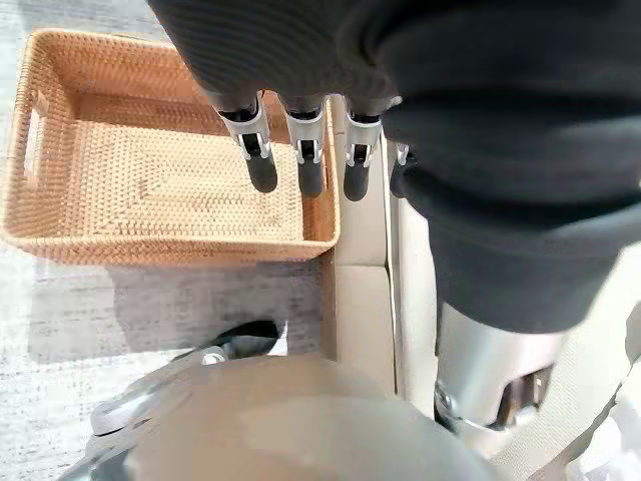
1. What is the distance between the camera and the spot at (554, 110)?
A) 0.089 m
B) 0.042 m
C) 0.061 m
B
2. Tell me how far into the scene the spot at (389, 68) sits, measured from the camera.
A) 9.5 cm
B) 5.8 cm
B
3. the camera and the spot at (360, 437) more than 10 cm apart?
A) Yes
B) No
B
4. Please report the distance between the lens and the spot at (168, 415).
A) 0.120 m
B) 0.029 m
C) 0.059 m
A
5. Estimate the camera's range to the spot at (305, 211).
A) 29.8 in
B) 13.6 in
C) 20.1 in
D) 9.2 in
C
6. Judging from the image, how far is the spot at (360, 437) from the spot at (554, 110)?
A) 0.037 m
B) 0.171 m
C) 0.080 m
C
